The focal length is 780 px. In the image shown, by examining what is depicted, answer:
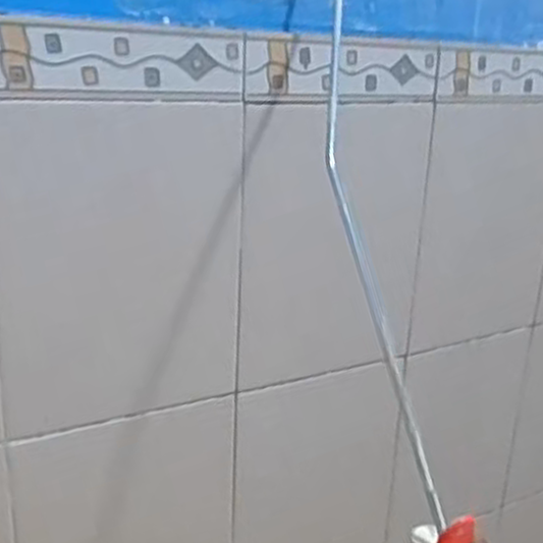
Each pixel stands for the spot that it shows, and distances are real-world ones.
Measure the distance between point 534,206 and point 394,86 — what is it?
0.264 metres

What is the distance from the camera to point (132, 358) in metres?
0.636

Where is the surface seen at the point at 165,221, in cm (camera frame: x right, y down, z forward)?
(-8.3, -3.8, 62.1)

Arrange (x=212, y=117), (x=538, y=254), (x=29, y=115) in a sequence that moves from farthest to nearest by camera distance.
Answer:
(x=538, y=254)
(x=212, y=117)
(x=29, y=115)

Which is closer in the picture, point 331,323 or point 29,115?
point 29,115

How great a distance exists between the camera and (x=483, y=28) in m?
0.755

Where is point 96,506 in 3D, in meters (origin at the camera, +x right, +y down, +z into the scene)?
(-0.149, 0.199, 0.648)

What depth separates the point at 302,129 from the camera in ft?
2.131

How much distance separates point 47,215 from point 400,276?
35.8 cm

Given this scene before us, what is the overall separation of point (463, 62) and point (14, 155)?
41.4 centimetres

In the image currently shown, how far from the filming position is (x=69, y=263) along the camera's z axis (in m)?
0.591

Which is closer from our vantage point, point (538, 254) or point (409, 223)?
point (409, 223)

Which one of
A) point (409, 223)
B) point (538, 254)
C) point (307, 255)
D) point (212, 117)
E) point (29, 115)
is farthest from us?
point (538, 254)

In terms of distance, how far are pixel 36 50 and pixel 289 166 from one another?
218 mm

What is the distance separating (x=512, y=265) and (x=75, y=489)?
0.543 metres

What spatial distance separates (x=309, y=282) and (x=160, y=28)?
0.242m

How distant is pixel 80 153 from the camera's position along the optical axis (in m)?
0.572

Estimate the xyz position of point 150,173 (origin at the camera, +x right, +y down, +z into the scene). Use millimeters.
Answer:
(-92, -73, 604)

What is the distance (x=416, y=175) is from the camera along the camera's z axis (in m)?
0.743

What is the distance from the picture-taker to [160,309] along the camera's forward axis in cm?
63.9

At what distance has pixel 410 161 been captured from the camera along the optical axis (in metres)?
0.740

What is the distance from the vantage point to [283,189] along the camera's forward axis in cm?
66.4

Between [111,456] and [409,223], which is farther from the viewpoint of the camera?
[409,223]
